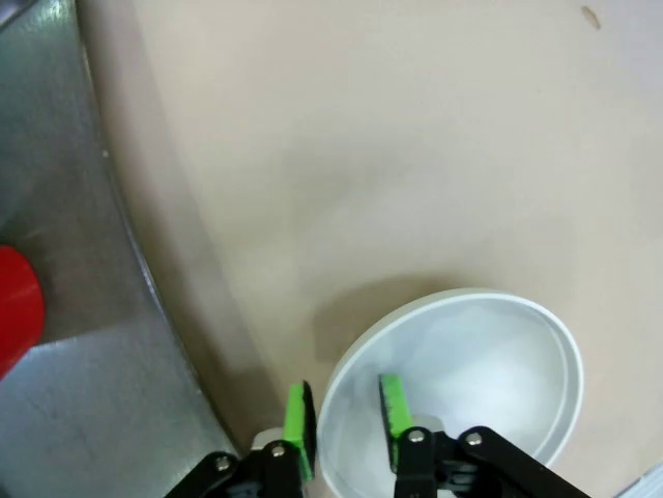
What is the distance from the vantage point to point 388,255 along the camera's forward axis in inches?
6.46

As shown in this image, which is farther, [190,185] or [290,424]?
[190,185]

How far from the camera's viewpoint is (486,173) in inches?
6.41

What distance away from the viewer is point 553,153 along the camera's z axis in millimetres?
165

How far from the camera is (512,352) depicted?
14.7 cm

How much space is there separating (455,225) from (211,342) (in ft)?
0.403

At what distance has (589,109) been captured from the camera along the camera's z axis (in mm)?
164

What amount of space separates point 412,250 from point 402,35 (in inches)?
3.89

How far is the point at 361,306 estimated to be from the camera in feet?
0.546

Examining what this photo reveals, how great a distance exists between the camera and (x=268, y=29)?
141 mm

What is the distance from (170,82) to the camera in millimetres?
140

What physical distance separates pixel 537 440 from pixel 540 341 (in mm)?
53

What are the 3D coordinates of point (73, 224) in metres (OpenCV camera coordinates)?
(-0.112, -0.015, 0.142)

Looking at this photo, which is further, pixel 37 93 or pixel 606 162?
pixel 606 162

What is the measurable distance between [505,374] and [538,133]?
11.9cm

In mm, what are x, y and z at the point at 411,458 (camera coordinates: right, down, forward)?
(23, 52, 86)

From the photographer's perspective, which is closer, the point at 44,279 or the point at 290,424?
the point at 290,424

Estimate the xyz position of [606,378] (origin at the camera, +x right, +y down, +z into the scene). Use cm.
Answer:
(19.5, 8.3, 19.7)

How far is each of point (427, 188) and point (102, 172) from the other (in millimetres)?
143

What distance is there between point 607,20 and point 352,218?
0.722 ft

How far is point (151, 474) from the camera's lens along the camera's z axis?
0.168 meters
